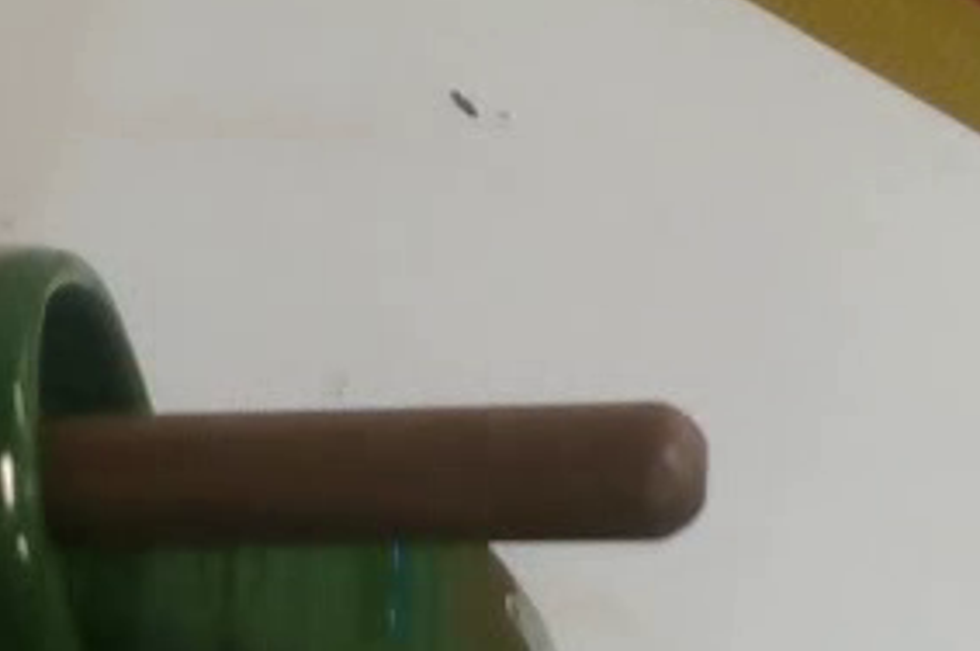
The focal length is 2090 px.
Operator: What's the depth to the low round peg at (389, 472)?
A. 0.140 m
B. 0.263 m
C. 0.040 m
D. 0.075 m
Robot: A. 0.140 m
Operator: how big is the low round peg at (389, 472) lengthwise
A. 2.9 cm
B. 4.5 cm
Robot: B. 4.5 cm
